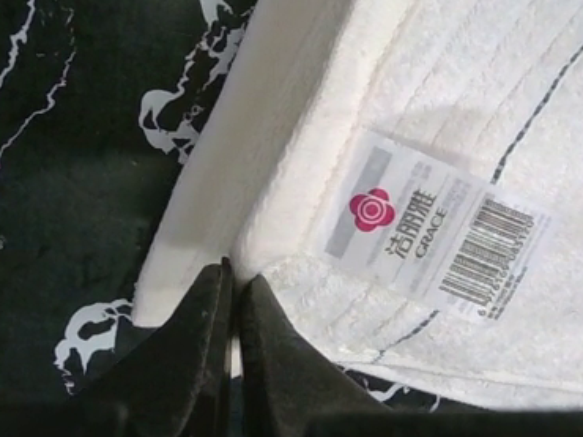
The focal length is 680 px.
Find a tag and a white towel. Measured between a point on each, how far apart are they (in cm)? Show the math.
Tag: pixel (426, 232), depth ~ 19.6 cm
White towel: pixel (500, 21), depth ~ 16.6 cm
Difference across the image ~ 5.4 cm
Depth difference = 19.6 - 16.6 = 3.0 cm
Straight-line distance = sqrt(difference across the image**2 + depth difference**2) = sqrt(5.4**2 + 3.0**2) = 6.2 cm
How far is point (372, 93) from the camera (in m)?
0.168
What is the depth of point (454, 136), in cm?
18.3
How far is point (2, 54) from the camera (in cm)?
15.4
